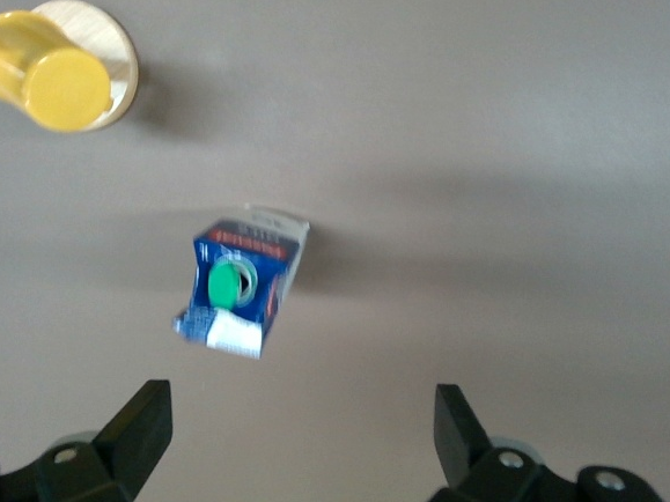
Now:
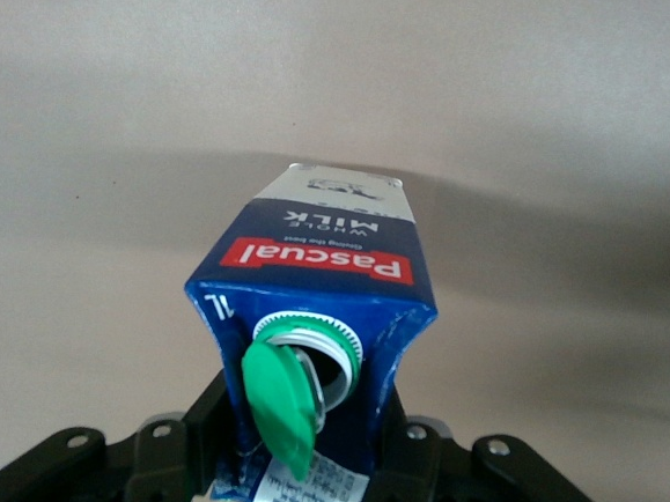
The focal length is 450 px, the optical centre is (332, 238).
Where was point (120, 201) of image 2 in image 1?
[317, 292]
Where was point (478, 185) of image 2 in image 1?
[583, 253]
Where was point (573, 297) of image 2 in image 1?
[658, 326]
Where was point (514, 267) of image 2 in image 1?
[614, 308]
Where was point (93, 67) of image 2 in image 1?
[302, 197]
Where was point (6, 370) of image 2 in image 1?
[206, 443]
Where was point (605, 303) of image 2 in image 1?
out of view
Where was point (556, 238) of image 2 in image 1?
[641, 284]
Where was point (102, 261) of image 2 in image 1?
[299, 340]
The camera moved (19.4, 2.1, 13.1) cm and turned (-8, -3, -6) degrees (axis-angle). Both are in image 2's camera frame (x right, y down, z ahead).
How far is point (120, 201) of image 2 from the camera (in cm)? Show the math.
Same point in image 1: (317, 292)
Lens distortion: small
Without the rotation = (317, 292) rotated by (8, 3, 6) degrees = (338, 228)
Parallax in x = 338 − 120 = 218 px
Pixels from centre = 338 − 332 = 6 px
Depth = (focal length × move right − pixels from centre × move ahead) / parallax = (450 × 19.4 − 6 × 13.1) / 218 = (8730 − 78.6) / 218 = 8651.4 / 218 = 39.7 cm
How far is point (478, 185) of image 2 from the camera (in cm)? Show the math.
Same point in image 1: (583, 253)
Lens distortion: small
Without the rotation = (583, 253) rotated by (8, 3, 6) degrees = (615, 218)
Parallax in x = 615 − 478 = 137 px
Pixels from centre = 615 − 332 = 283 px
Depth = (focal length × move right − pixels from centre × move ahead) / parallax = (450 × 19.4 − 283 × 13.1) / 137 = (8730 − 3707.3) / 137 = 5022.7 / 137 = 36.7 cm
